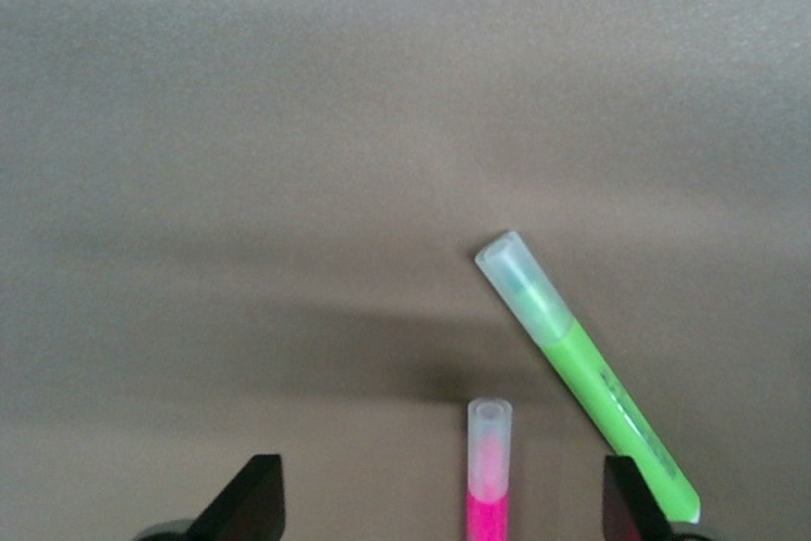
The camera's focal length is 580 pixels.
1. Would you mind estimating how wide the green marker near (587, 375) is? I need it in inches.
about 0.6 inches
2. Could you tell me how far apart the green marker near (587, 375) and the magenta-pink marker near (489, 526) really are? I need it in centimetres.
about 7.6 centimetres
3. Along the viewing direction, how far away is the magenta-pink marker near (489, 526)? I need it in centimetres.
about 22.3 centimetres
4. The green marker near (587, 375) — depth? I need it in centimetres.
about 19.7 centimetres
